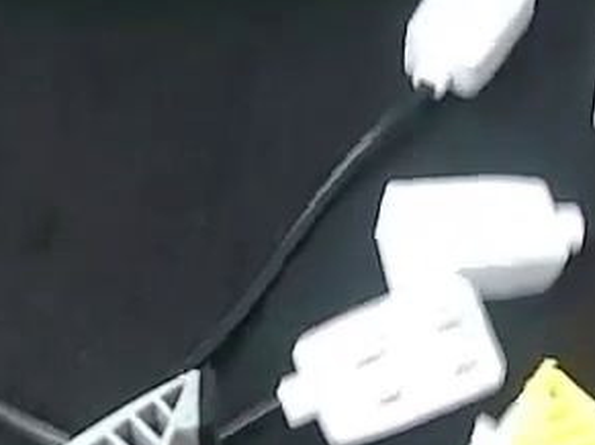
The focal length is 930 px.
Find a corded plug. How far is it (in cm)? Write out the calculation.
Location: (412, 356)
Endpoints: (283, 411), (489, 322)
Apparent size = √((489 − 283)² + (411 − 322)²) = 224 px
True size ≈ 5.7 cm
Distance from the camera = focal length × true size / apparent size = 930 × 5.7 / 224 = 23.7 cm
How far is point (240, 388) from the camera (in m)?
0.25
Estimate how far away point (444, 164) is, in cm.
28.5
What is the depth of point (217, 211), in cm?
28.2
